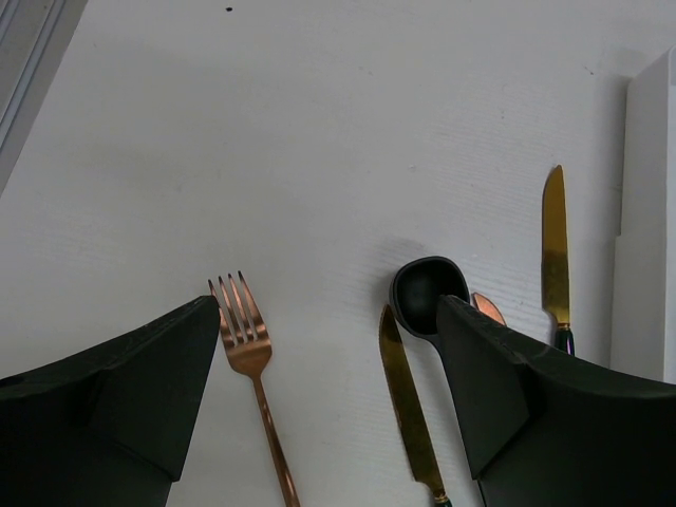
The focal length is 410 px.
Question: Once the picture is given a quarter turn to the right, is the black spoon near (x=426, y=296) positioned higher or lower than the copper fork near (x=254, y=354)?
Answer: lower

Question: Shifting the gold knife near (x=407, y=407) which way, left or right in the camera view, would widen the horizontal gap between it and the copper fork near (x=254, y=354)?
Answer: right

